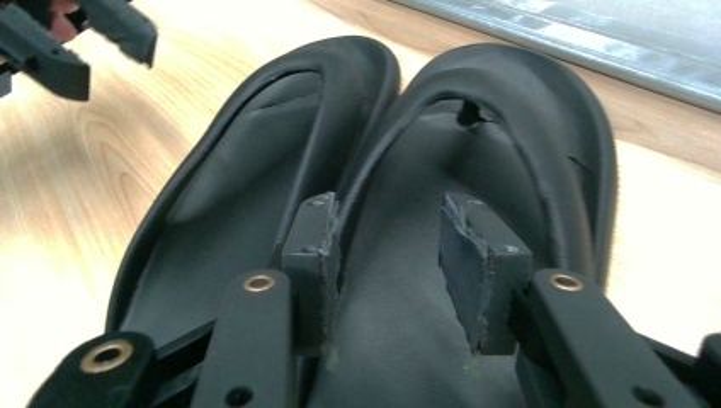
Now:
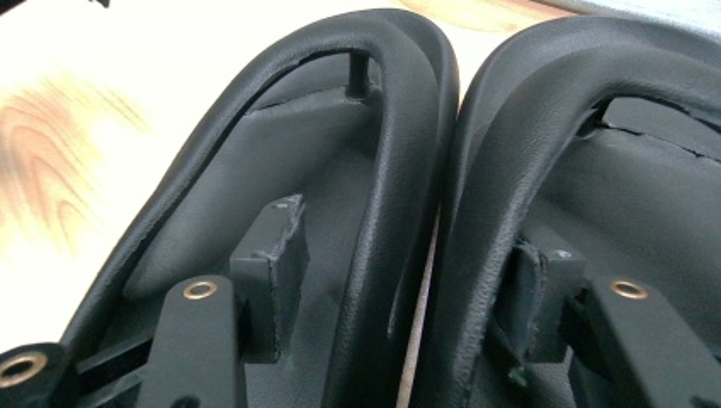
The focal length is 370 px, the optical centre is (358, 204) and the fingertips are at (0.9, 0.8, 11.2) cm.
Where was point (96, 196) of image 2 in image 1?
[145, 169]
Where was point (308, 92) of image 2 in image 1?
[293, 97]
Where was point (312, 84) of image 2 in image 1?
[297, 91]
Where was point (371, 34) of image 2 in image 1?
[325, 62]
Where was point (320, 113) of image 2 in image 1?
[302, 111]
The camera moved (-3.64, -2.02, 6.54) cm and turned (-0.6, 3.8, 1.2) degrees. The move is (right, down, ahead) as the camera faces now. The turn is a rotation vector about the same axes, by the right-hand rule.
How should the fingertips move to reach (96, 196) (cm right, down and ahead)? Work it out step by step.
In image 1: (145, 169)
Lens distortion: small
With the camera's turn undone = (145, 169) rotated by (0.6, -3.8, -1.2) degrees = (110, 168)
Disparity in y = 168 - 196 = -28 px
Pixels from centre = 168 - 204 = -36 px
Depth = (focal length · move down - pixels from centre · move ahead) / disparity = (370 · (-2.02) - (-36) · 6.54) / (-28) = (-747.4 - (-235.44)) / (-28) = -511.96 / (-28) = 18.3 cm
Right of the camera = (x - centre x) · depth / focal length = (96 - 358) · 18.3 / 370 = -13.0 cm
Down from the camera = (y - centre y) · depth / focal length = (196 - 204) · 18.3 / 370 = -0.4 cm
Offset = (right, down, depth) - fingertips = (-13.0, -0.4, 18.3) - (0.9, 0.8, 11.2) = (-13.9, -1.2, 7.1) cm
Is that point where the fingertips would close? no
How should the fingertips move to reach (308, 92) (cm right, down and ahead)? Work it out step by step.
In image 1: (293, 97)
Lens distortion: small
With the camera's turn undone = (293, 97) rotated by (0.6, -3.8, -1.2) degrees = (265, 93)
Disparity in x = 265 - 308 = -43 px
Pixels from centre = 265 - 358 = -93 px
Depth = (focal length · move right - pixels from centre · move ahead) / disparity = (370 · (-3.64) - (-93) · 6.54) / (-43) = (-1346.8 - (-608.22)) / (-43) = -738.58 / (-43) = 17.2 cm
Right of the camera = (x - centre x) · depth / focal length = (308 - 358) · 17.2 / 370 = -2.3 cm
Down from the camera = (y - centre y) · depth / focal length = (92 - 204) · 17.2 / 370 = -5.2 cm
Offset = (right, down, depth) - fingertips = (-2.3, -5.2, 17.2) - (0.9, 0.8, 11.2) = (-3.2, -6.0, 6.0) cm
Is that point where the fingertips would close? no
